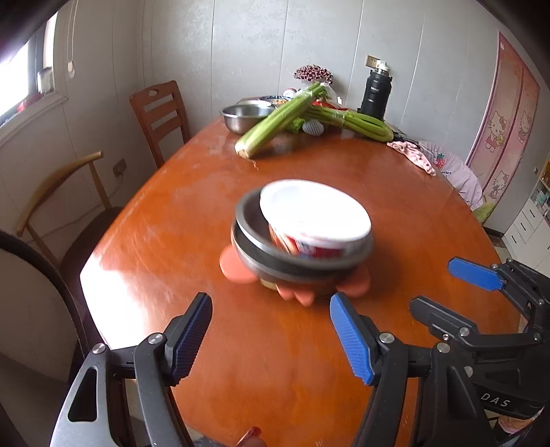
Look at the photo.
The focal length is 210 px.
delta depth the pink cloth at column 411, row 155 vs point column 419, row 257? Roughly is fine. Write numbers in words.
two hundred seventy millimetres
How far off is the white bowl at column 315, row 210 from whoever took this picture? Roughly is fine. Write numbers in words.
one hundred ninety-six millimetres
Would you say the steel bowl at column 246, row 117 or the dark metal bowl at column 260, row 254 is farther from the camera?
the steel bowl
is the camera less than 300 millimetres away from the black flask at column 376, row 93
no
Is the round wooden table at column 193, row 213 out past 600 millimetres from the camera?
no
